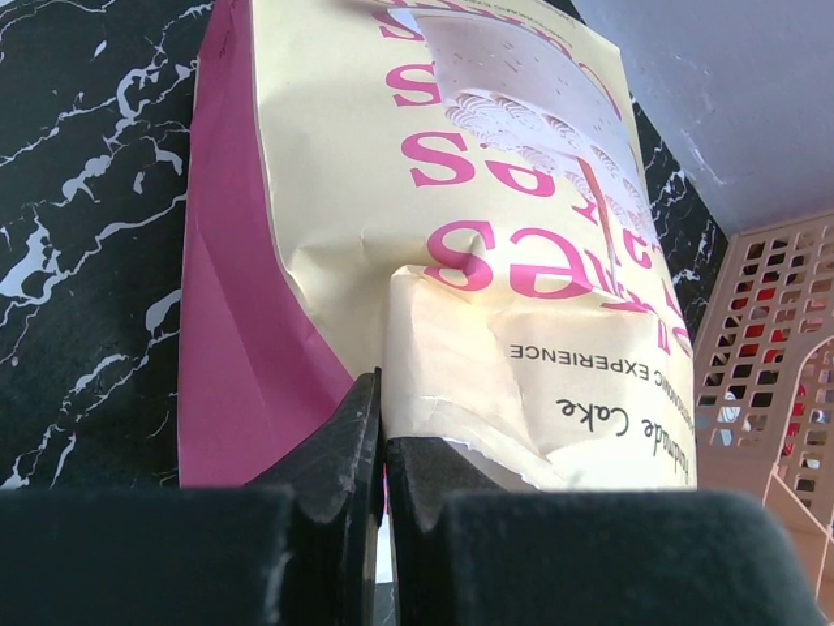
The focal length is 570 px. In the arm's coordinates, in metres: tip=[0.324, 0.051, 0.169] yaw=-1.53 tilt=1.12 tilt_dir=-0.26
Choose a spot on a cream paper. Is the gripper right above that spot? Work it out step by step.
Cream paper: pixel (467, 247)
Where the gripper would land: (382, 389)
Error right in the image ≈ 0.007 m
Error up in the image ≈ 0.034 m
Image right, in the arm's axes = (cos(yaw), sin(yaw)) = (cos(-1.53), sin(-1.53)) = (0.041, -0.999)
Image up, in the arm's axes = (-sin(yaw), cos(yaw)) = (0.999, 0.041)
Move = error right × image right + error up × image up = 0.007 × (0.041, -0.999) + 0.034 × (0.999, 0.041) = (0.034, -0.006) m
Target = tip + move = (0.324, 0.051) + (0.034, -0.006) = (0.358, 0.045) m
Distance to move = √(0.034² + (-0.006)²) = 0.035 m
Lined up (within 0.02 m)? 0.035 ≥ 0.02, so no
